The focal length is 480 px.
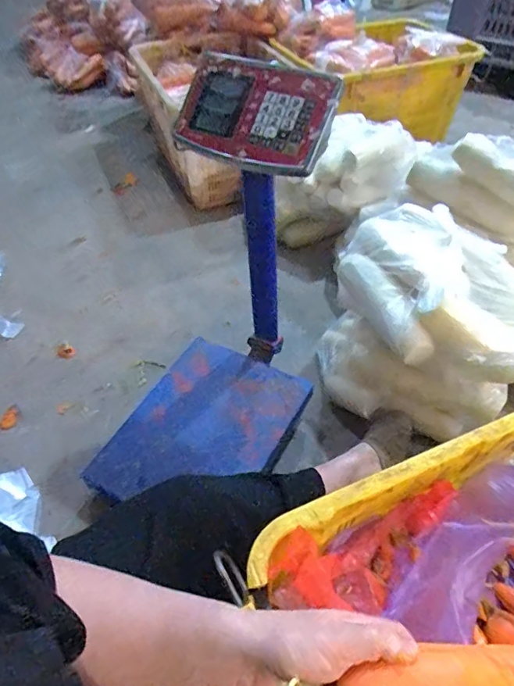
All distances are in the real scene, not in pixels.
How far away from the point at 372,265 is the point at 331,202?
43.6cm

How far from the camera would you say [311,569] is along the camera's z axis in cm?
49.0

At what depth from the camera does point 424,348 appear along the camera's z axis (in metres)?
0.836

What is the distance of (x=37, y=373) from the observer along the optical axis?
3.731 feet

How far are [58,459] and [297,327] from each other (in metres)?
0.642

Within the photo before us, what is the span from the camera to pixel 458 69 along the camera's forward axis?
5.523 ft

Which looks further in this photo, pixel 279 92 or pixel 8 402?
pixel 8 402

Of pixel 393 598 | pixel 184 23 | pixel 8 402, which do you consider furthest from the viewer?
pixel 184 23

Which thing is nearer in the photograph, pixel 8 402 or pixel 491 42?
pixel 8 402

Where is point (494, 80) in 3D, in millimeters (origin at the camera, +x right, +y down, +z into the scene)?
(1028, -1136, 2074)

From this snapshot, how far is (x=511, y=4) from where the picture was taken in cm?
200.8

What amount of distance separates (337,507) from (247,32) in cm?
191.9

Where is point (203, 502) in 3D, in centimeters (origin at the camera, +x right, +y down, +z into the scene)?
(-8.5, 25.4, 75.9)

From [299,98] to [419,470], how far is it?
525mm

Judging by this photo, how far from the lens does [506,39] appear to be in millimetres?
2039

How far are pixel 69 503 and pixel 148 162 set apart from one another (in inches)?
65.27

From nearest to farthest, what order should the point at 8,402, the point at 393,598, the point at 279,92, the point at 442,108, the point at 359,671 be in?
the point at 359,671 < the point at 393,598 < the point at 279,92 < the point at 8,402 < the point at 442,108

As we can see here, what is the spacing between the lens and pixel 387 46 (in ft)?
5.932

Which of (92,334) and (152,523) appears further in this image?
(92,334)

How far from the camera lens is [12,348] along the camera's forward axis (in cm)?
120.4

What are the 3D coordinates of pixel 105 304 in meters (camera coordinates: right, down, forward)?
(-0.422, -0.108, 1.334)

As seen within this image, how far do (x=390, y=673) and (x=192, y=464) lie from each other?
2.069 feet

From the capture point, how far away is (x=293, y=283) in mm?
1328
